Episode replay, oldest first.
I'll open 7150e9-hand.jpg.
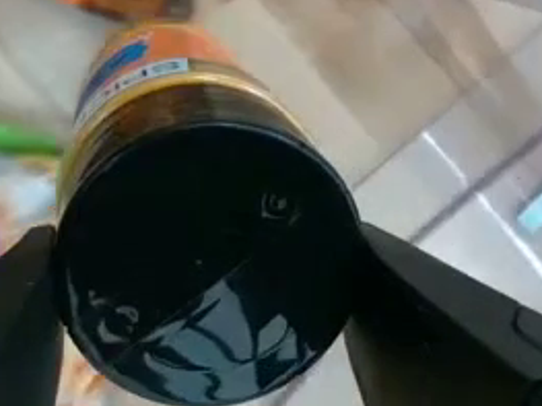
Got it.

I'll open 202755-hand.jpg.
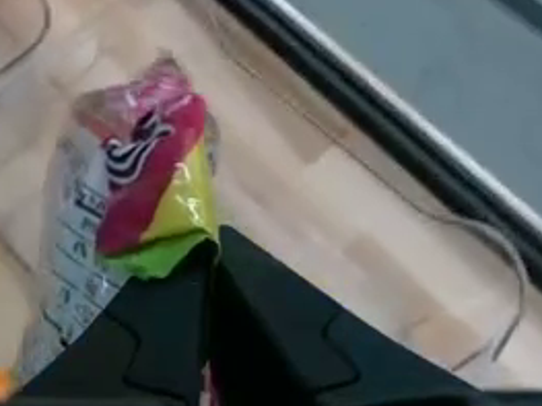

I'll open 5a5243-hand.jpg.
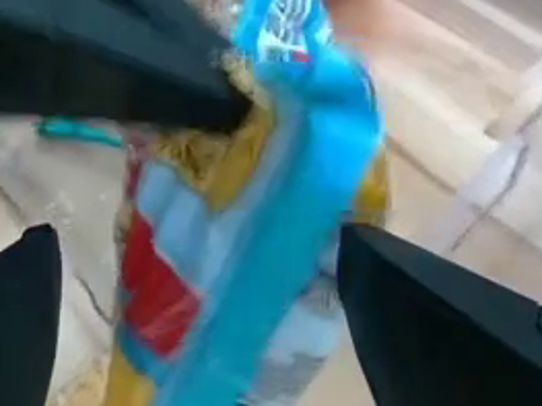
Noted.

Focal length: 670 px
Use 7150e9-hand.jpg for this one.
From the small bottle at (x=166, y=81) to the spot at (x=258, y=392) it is 51 mm.
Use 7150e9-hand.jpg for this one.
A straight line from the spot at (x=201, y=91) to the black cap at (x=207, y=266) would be 28 mm long.
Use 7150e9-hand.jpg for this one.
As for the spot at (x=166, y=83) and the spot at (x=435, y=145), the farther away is the spot at (x=435, y=145).
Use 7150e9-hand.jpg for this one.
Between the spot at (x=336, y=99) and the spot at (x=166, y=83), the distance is 162 mm.
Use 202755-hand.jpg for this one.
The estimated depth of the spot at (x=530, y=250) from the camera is 447 mm.
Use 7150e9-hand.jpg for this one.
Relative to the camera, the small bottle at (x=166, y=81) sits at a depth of 110 mm.
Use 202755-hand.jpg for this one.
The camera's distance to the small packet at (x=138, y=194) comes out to 97 mm.
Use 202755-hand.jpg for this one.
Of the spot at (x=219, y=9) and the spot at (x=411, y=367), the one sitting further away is the spot at (x=219, y=9).
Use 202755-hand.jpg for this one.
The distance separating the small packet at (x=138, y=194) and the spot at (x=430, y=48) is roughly 1650 mm.
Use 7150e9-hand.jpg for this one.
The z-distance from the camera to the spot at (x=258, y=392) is 103 mm.
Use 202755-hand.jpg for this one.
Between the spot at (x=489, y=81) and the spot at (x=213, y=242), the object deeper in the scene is the spot at (x=489, y=81).
